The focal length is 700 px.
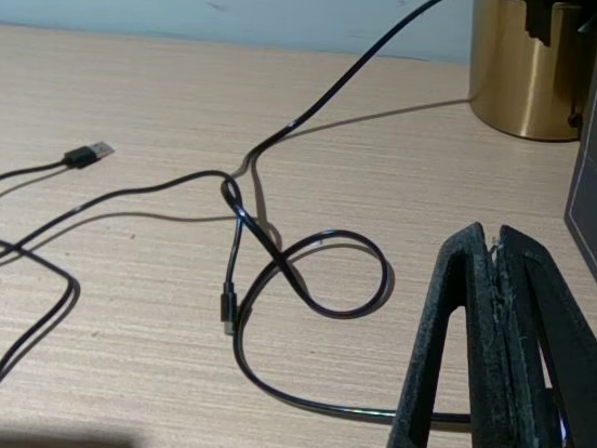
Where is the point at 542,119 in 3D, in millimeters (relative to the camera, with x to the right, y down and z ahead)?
(183, -80, 513)

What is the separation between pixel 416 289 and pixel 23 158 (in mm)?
309

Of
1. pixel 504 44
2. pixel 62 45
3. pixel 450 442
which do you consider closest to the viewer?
pixel 450 442

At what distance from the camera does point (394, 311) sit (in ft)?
1.325

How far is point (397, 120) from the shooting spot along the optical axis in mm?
562

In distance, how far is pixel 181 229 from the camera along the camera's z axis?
0.477 meters

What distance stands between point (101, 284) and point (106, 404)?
0.091m

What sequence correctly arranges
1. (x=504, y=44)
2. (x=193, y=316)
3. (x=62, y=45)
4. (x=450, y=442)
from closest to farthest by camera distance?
(x=450, y=442) → (x=193, y=316) → (x=504, y=44) → (x=62, y=45)

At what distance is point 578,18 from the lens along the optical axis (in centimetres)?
45.8

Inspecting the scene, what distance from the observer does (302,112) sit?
0.577 metres

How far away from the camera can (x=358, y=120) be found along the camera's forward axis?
1.854 feet

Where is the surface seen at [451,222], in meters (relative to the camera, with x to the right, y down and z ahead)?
(0.102, -0.001, 0.461)

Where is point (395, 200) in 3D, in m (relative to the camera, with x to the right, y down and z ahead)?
(0.067, -0.016, 0.482)

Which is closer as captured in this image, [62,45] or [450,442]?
[450,442]

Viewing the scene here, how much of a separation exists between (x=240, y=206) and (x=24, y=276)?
0.437ft

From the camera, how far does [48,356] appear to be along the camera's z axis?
403 mm

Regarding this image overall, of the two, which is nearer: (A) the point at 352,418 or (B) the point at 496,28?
(A) the point at 352,418

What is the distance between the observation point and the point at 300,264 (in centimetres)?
44.2

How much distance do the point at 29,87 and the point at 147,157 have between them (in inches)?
6.09

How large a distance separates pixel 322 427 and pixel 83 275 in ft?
0.611

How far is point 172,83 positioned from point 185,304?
26.3 cm

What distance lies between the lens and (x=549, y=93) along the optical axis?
0.498 meters

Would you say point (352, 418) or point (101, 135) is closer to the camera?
point (352, 418)
